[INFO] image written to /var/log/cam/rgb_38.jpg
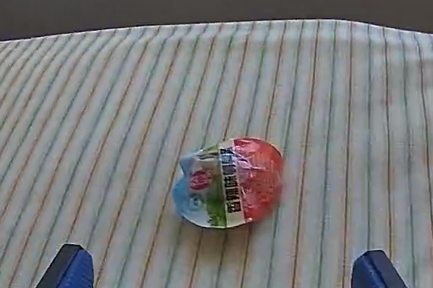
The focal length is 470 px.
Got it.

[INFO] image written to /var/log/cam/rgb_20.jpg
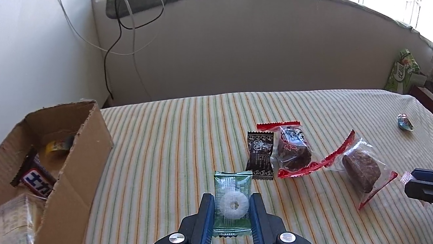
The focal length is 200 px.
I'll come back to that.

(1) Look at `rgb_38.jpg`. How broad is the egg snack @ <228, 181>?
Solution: 44 mm
